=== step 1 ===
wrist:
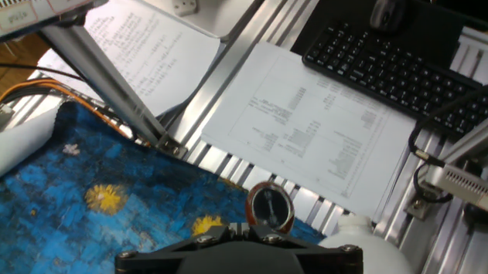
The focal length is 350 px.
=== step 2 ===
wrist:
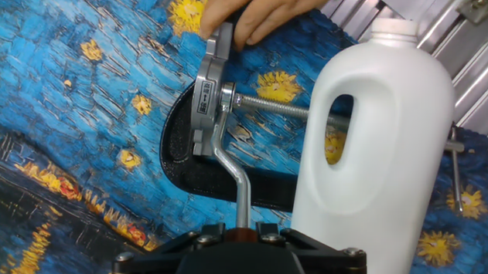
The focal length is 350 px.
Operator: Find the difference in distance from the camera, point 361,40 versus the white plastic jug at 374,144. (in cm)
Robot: Approximately 7.3 centimeters
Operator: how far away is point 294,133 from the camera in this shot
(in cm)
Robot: Approximately 41.0 centimeters
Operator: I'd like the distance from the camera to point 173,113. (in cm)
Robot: Approximately 39.3 centimeters
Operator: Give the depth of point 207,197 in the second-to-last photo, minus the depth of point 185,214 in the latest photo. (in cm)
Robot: 10.0 centimeters
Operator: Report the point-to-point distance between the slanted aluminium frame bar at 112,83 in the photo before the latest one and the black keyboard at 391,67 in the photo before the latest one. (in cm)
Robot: Approximately 43.5 centimeters
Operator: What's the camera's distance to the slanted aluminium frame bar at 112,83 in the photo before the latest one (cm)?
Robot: Approximately 38.9 centimeters
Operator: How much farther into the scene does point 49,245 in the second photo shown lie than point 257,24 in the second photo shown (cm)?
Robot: Approximately 11.4 centimeters
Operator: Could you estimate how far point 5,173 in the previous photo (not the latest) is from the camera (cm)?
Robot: Approximately 57.8 centimeters
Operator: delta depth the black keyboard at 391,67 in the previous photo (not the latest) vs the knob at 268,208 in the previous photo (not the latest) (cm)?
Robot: Approximately 29.8 centimeters
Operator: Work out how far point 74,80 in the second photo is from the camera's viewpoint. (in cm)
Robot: Approximately 40.2 centimeters
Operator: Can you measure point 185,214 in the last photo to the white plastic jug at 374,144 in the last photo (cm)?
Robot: Approximately 24.6 centimeters
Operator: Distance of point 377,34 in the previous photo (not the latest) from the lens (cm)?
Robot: Approximately 62.5 centimeters
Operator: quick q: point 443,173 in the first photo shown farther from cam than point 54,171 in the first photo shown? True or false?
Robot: False
